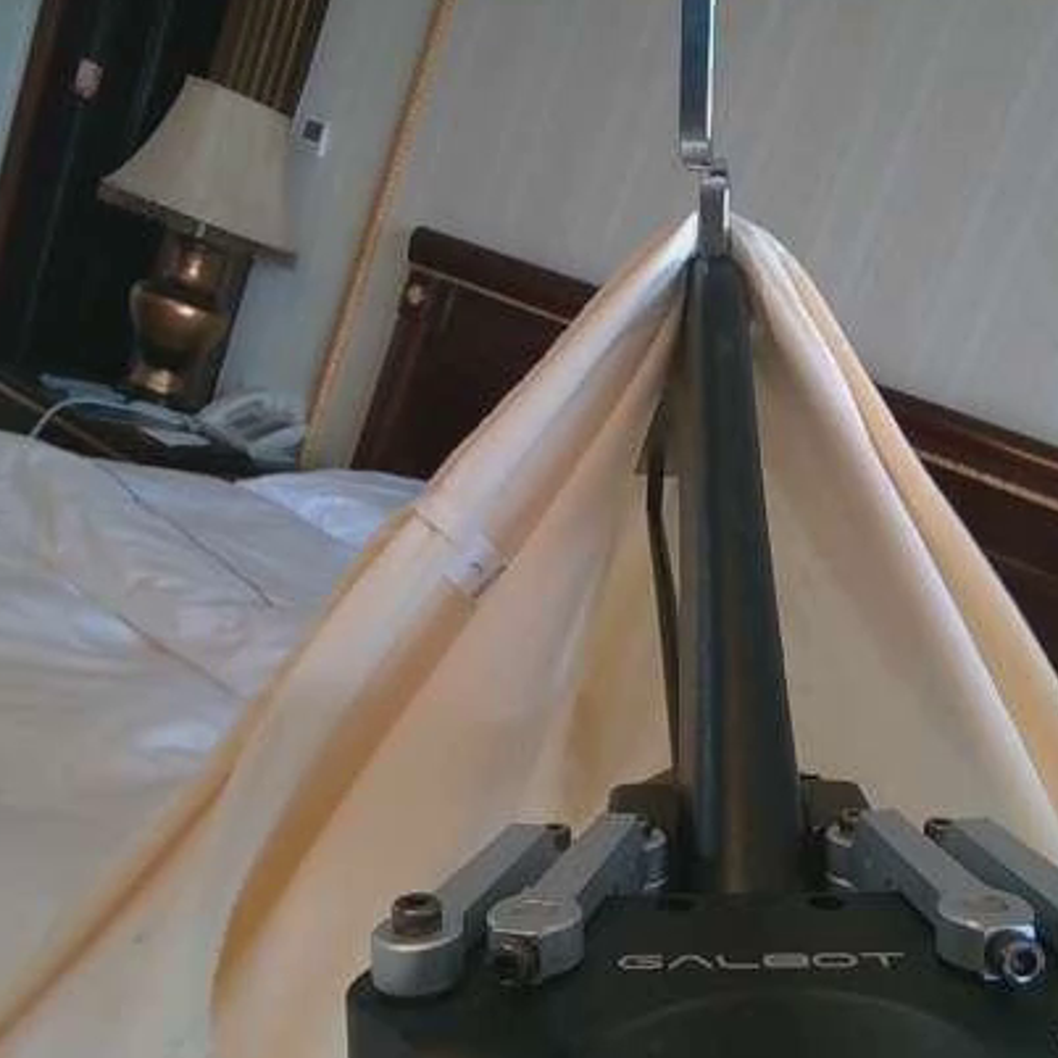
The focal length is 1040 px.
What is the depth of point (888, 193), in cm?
190.0
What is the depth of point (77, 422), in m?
2.073
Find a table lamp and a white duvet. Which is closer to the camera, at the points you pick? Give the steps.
Table lamp: at (209, 172), depth ~ 226.1 cm
White duvet: at (56, 625), depth ~ 110.9 cm
Compare the depths: 110.9 < 226.1
Closer: white duvet
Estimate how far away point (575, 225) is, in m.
2.196
